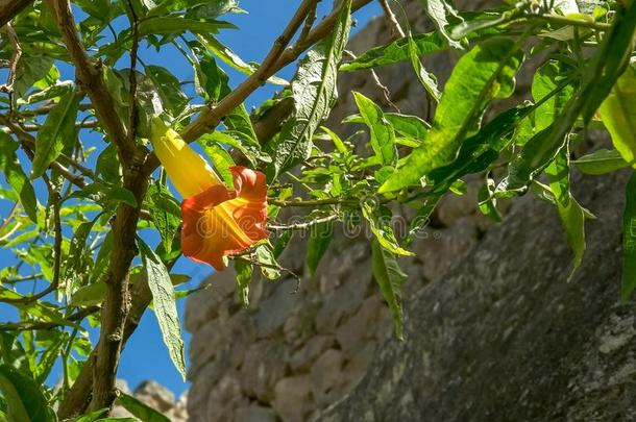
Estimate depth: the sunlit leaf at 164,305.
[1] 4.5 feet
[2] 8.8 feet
[1] 4.5 feet
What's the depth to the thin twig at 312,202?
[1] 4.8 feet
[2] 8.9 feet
[1] 4.8 feet
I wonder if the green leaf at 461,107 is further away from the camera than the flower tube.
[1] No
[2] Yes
[1] No
